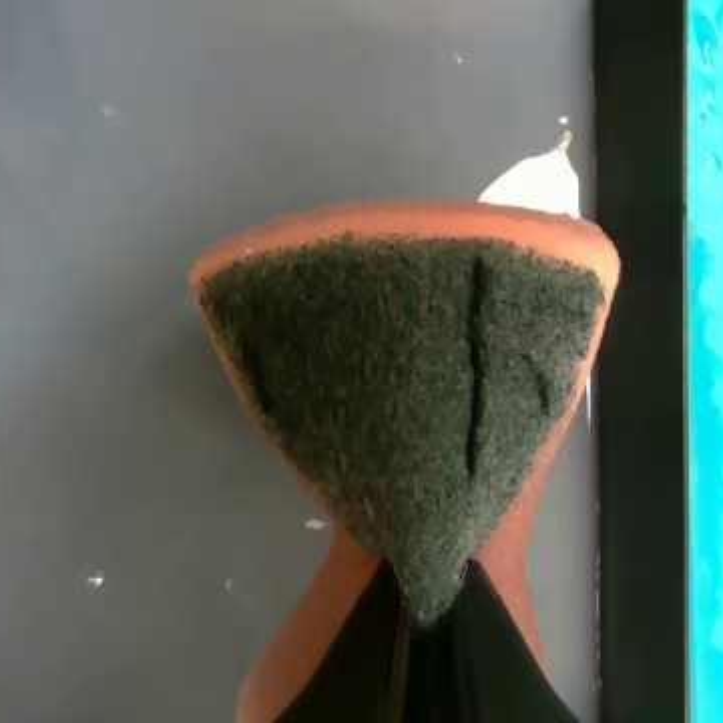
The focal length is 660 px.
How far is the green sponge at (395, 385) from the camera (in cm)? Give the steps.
Actual size ≈ 4.5 cm
Edge pixels: (297, 467), (551, 257)
Size in the image = √((551 − 297)² + (467 − 257)²) = 330 px
Depth = focal length × actual size / size in the image = 660 × 4.5 / 330 = 9.0 cm
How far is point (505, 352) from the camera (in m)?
0.088
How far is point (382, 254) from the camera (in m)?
0.084
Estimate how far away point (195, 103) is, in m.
0.166
